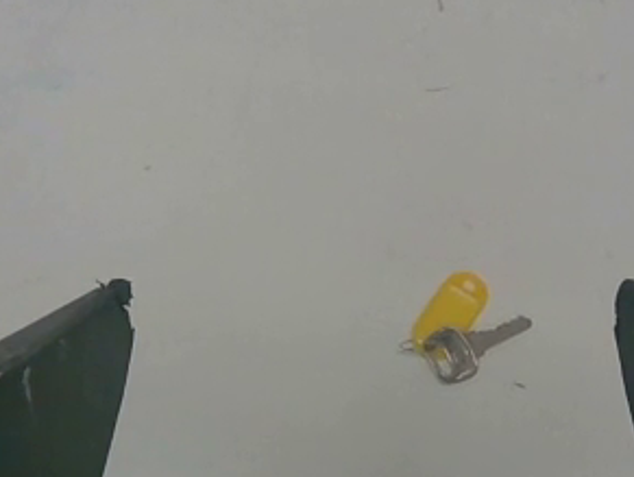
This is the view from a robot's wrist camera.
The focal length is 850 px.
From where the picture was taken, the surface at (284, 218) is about 42.0 cm away.
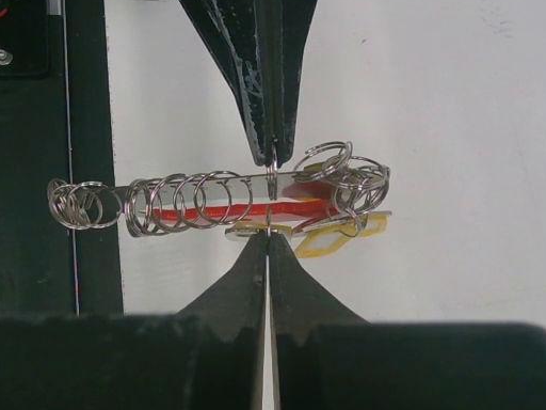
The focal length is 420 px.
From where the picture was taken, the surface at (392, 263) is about 40.8 cm away.
